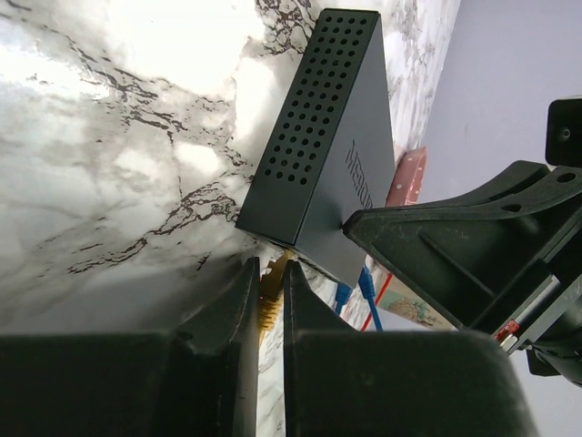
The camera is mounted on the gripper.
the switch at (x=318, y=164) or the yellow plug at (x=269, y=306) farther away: switch
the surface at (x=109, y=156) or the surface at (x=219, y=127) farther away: surface at (x=219, y=127)
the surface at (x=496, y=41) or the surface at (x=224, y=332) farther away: surface at (x=496, y=41)
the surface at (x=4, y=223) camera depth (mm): 62
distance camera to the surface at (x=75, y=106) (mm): 67
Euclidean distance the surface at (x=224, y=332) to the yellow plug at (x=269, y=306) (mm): 20
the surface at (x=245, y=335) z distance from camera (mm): 74
